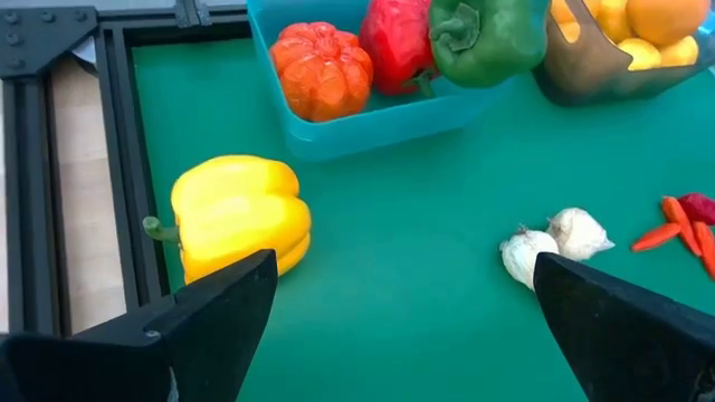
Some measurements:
Suppose someone at the camera is told the red pepper at pixel (396, 45) is rightward of the orange at pixel (666, 20). Were they told the truth? -> no
From the camera's view, is the claim 'the yellow lemon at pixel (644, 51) is not left of the red pepper at pixel (396, 45)' mistaken? -> no
Does dragging the yellow lemon leftward take it away from the middle of the image? -> no
